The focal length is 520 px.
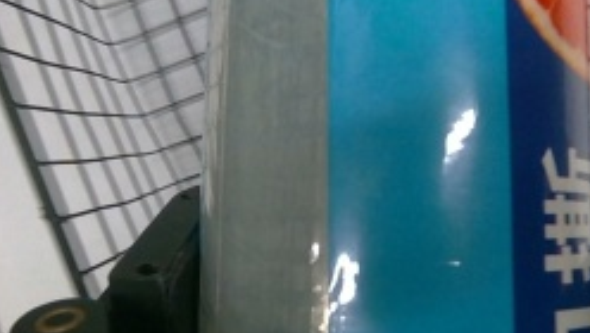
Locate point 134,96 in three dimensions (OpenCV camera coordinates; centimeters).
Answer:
(-5.7, -2.5, 18.8)

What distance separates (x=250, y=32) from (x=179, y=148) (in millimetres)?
131

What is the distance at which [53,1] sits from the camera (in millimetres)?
187

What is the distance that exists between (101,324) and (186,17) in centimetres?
14.0

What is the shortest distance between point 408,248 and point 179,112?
0.475 ft

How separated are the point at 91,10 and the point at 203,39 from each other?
0.04m

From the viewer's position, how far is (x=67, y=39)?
0.19 meters

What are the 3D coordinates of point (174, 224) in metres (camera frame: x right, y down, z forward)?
(-0.019, 0.009, 0.082)

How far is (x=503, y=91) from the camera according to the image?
0.183ft

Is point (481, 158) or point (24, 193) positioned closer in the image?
point (481, 158)

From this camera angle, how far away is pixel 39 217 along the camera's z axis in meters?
0.20

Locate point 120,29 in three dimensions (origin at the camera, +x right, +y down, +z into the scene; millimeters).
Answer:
(-61, -48, 187)

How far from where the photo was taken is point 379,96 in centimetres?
5.6

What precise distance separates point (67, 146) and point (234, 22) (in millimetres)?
150

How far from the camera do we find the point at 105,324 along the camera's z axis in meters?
0.07

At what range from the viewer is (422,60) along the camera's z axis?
2.20 inches

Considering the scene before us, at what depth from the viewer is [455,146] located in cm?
5.5

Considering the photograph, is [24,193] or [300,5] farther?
[24,193]

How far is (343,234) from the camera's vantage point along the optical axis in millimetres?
56

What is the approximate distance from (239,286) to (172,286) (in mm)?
12
